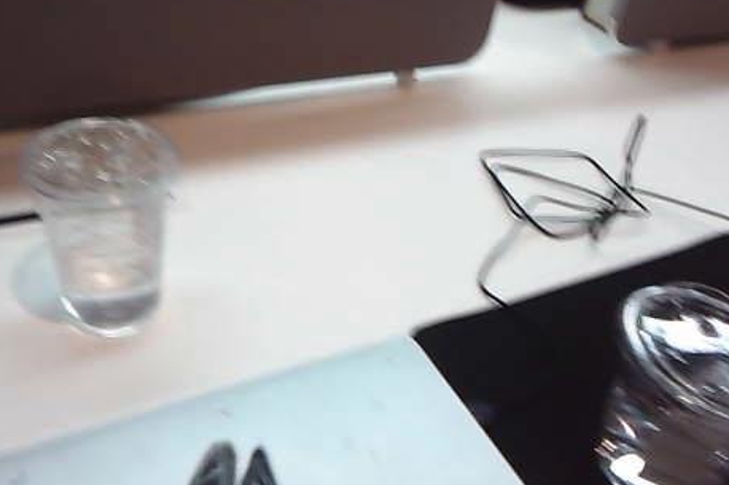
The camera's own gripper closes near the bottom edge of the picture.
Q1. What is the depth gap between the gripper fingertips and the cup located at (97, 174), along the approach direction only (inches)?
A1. Roughly 12.6 in

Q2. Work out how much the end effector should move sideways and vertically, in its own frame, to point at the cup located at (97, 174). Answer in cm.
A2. 12.3 cm to the left, then 12.7 cm down

